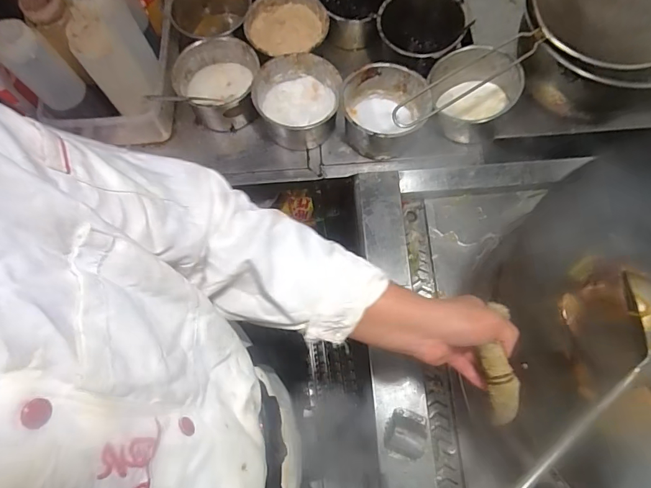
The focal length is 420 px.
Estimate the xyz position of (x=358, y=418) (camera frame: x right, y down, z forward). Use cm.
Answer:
(10.8, 57.9, 137.9)

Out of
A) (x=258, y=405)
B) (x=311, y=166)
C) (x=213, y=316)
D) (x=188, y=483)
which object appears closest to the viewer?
(x=188, y=483)

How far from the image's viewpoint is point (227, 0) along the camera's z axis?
84.3cm

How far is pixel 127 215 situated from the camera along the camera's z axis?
285 millimetres

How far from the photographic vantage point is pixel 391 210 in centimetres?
72.2

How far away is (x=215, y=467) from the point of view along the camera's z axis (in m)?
0.299

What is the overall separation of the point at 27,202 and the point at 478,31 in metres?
0.920

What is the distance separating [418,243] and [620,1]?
51.1 centimetres

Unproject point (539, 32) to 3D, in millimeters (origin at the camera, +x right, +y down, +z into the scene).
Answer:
(317, -314, 617)

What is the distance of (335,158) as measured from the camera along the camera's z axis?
784 millimetres

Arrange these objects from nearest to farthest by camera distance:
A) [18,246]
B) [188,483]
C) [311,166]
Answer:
[18,246], [188,483], [311,166]

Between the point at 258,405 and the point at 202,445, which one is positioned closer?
the point at 202,445

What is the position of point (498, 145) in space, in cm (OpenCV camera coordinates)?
(31.4, -17.9, 75.6)

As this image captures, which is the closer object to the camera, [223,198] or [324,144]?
[223,198]

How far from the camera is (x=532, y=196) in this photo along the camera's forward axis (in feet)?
2.511

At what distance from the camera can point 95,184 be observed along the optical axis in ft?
0.877

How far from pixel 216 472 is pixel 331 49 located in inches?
31.68

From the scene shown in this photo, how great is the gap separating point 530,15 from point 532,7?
13 mm

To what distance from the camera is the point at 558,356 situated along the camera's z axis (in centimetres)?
60.6

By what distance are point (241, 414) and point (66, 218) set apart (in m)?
0.215

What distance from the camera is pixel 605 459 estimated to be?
1.592 ft

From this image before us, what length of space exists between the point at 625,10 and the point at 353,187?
52.9 cm

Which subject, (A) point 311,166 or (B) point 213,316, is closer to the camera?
(B) point 213,316
